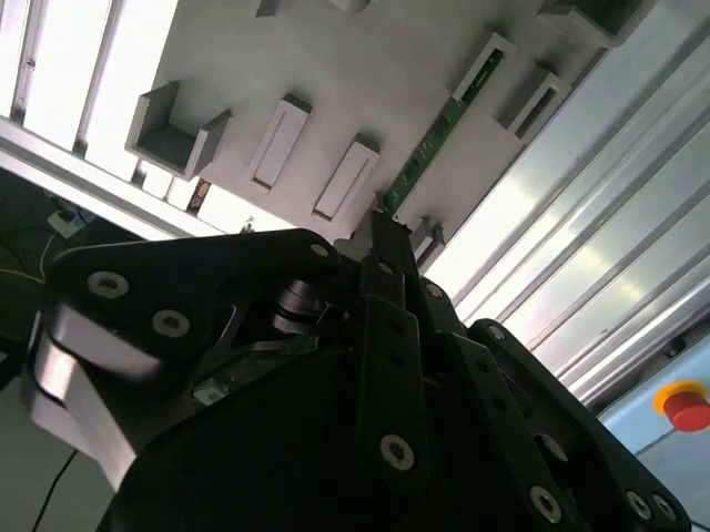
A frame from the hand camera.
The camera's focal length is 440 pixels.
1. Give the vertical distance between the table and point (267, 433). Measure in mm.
225mm.
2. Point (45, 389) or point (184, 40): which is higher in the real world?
Point (45, 389).
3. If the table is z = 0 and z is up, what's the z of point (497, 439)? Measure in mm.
220mm.
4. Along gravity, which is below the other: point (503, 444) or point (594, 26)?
Point (594, 26).
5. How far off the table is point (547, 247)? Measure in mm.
0mm.
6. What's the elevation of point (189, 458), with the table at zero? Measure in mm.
232mm.
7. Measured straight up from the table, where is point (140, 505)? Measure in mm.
240mm.
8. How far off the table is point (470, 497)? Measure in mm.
227mm.
